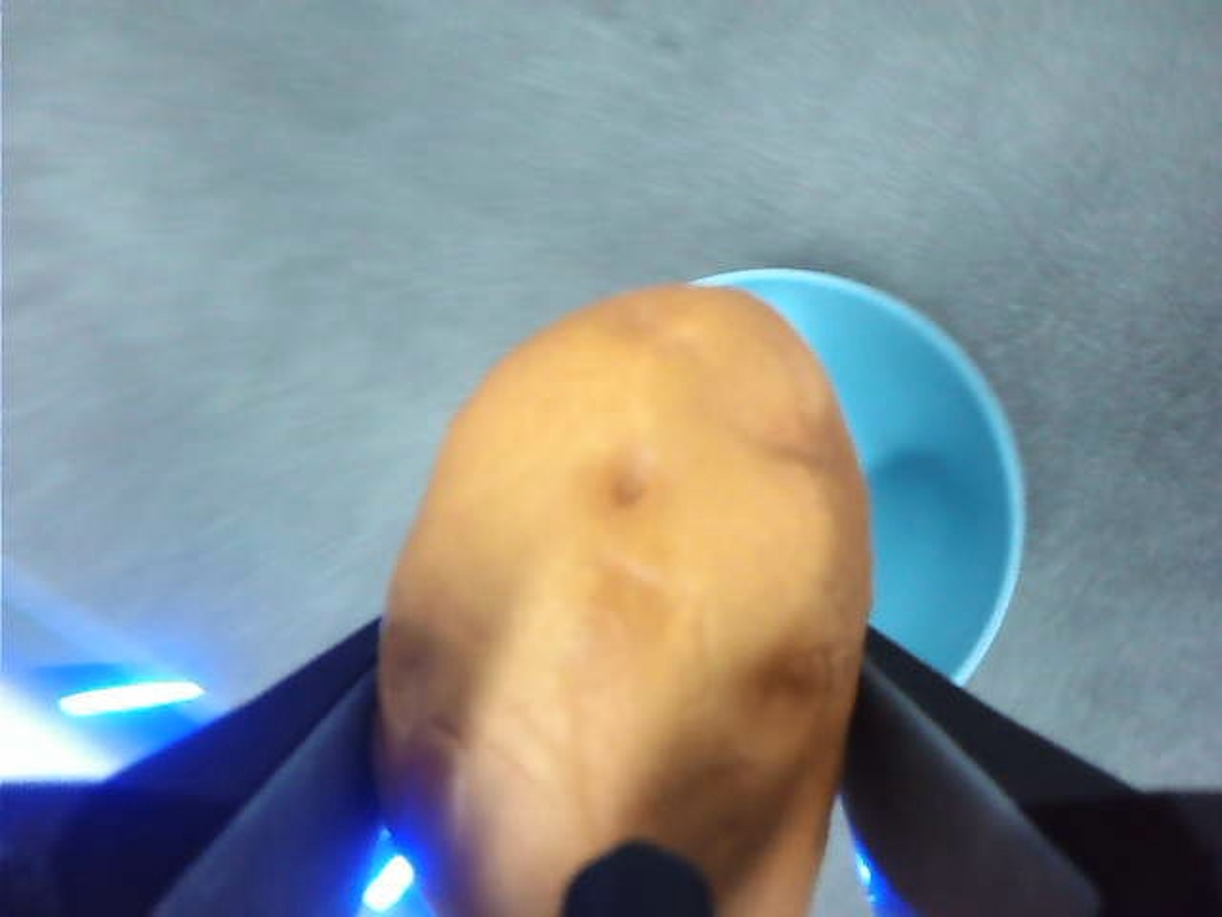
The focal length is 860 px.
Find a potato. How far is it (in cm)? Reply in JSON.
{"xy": [631, 595], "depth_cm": 8.0}
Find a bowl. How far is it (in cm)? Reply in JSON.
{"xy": [946, 497], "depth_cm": 23.0}
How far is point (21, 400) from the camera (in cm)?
28.9
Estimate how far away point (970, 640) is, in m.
0.20
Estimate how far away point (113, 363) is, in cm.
28.8
